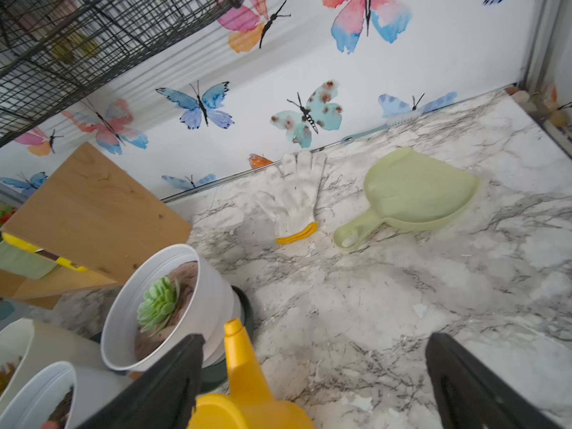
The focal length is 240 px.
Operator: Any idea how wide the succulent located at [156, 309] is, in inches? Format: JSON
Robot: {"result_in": 1.4}
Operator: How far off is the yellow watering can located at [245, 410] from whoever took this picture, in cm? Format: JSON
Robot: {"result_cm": 17.3}
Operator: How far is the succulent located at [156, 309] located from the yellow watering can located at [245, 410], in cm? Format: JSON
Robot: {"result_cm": 15.0}
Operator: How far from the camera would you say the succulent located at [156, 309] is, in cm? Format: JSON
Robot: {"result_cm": 25.8}
